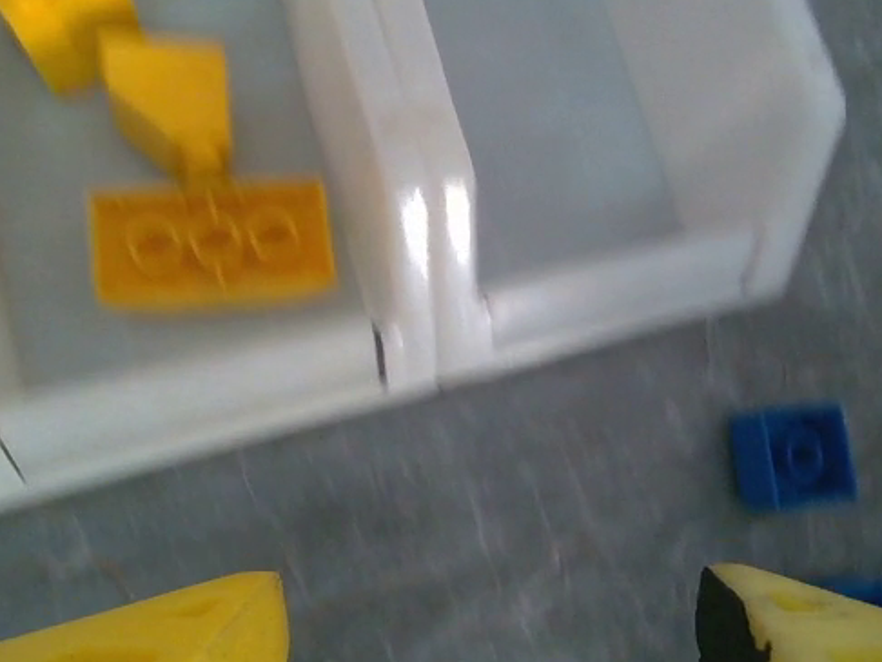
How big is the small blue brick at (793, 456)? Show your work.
True span ≈ 3.8 cm
Edges: (733, 465), (849, 448)
Span in pixels = √((849 - 733)² + (465 - 448)²) = 117 px
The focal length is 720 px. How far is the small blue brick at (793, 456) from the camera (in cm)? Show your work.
Depth = focal length · true span / span in pixels = 720 · 3.8 / 117 = 23.4 cm
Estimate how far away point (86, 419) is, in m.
0.167
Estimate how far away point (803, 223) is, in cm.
21.8
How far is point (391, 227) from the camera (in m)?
0.165
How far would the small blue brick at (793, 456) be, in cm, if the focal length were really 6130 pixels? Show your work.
Depth = focal length · true span / span in pixels = 6130 · 3.8 / 117 = 199.1 cm
